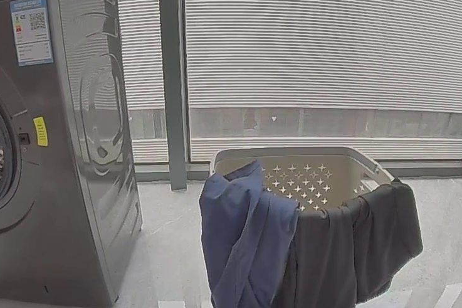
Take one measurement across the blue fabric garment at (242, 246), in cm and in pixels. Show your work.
Actual size ≈ 16.0 cm
Opposite edges: (202, 248), (291, 244)
Size in the image = √((291 - 202)² + (248 - 244)²) = 89 px
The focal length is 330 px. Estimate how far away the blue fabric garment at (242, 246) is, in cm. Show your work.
Distance = focal length × actual size / size in the image = 330 × 16.0 / 89 = 59.3 cm
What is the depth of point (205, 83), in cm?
131.4
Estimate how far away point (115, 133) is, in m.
0.807
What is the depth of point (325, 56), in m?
1.262
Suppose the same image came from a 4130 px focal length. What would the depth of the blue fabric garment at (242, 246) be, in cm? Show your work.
Distance = focal length × actual size / size in the image = 4130 × 16.0 / 89 = 742.5 cm
